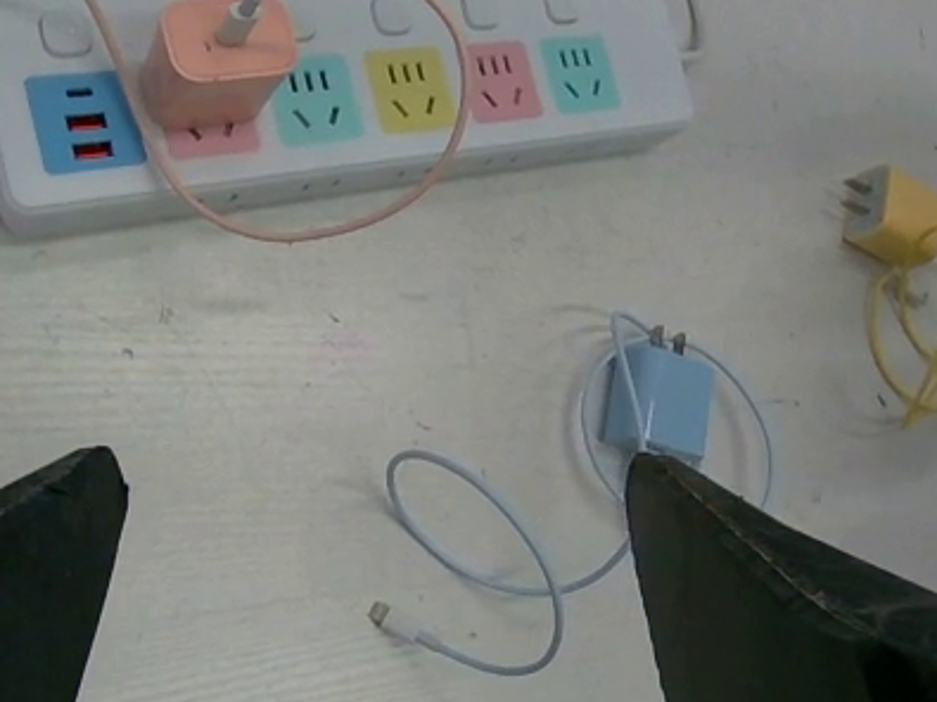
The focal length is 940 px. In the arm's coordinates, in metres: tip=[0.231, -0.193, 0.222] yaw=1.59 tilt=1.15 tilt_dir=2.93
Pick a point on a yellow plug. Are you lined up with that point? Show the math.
Yellow plug: at (900, 217)
Spot straight below the gripper: (131, 522)
Error right in the picture: about 0.371 m
Error up in the picture: about 0.163 m
Picture right, in the arm's axes = (cos(yaw), sin(yaw)) = (cos(1.59), sin(1.59)) = (-0.019, 1.000)
Picture up, in the arm's axes = (-sin(yaw), cos(yaw)) = (-1.000, -0.019)
Move = error right * picture right + error up * picture up = 0.371 * (-0.019, 1.000) + 0.163 * (-1.000, -0.019) = (-0.170, 0.368) m
Target = tip + move = (0.231, -0.193) + (-0.170, 0.368) = (0.061, 0.175) m
Length of the move = sqrt((-0.170)^2 + 0.368^2) = 0.405 m
Lined up (within 0.02 m)? 0.405 >= 0.02, so no
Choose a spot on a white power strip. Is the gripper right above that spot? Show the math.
White power strip: at (572, 50)
Spot straight below the gripper: (131, 522)
Error right in the picture: about 0.167 m
Error up in the picture: about 0.205 m
Picture right, in the arm's axes = (cos(yaw), sin(yaw)) = (cos(1.59), sin(1.59)) = (-0.019, 1.000)
Picture up, in the arm's axes = (-sin(yaw), cos(yaw)) = (-1.000, -0.019)
Move = error right * picture right + error up * picture up = 0.167 * (-0.019, 1.000) + 0.205 * (-1.000, -0.019) = (-0.208, 0.163) m
Target = tip + move = (0.231, -0.193) + (-0.208, 0.163) = (0.023, -0.030) m
Length of the move = sqrt((-0.208)^2 + 0.163^2) = 0.264 m
Lined up (within 0.02 m)? 0.264 >= 0.02, so no
